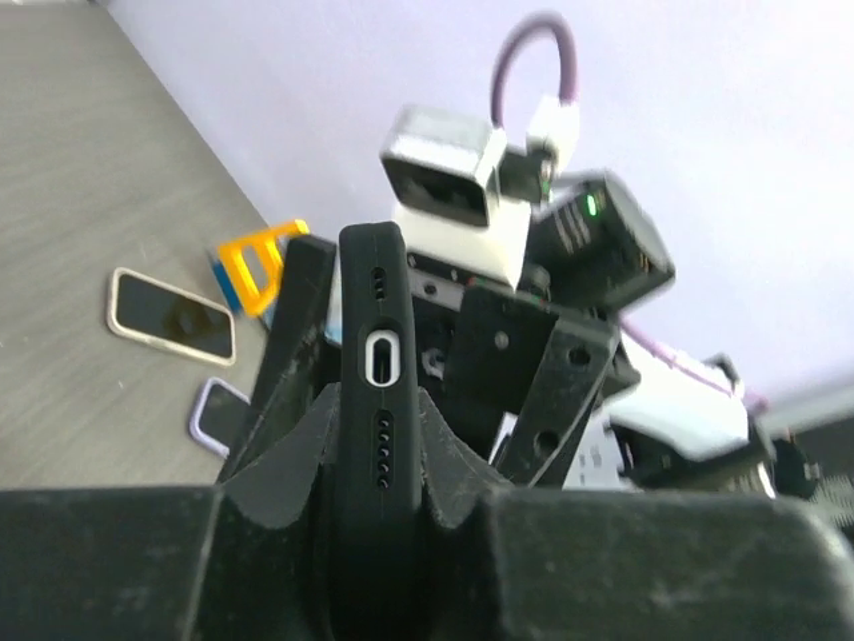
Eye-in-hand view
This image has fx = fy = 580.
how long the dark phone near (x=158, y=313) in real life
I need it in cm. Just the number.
14.1
